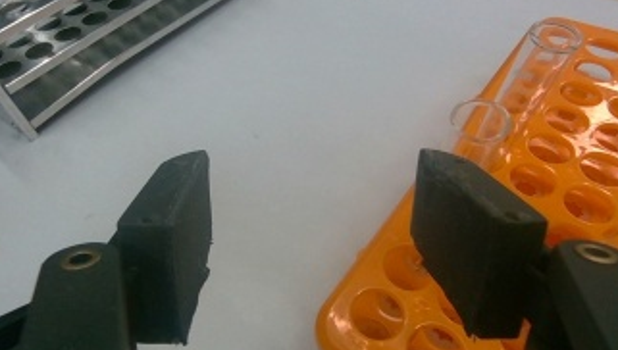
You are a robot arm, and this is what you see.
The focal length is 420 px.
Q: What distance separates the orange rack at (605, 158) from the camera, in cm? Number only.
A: 19.0
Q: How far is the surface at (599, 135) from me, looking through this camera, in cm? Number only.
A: 20.0
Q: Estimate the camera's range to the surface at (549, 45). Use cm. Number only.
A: 24.3
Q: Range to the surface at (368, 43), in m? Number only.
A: 0.333
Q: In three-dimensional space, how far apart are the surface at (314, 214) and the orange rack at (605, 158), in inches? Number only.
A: 5.4
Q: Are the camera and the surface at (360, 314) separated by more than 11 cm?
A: Yes.
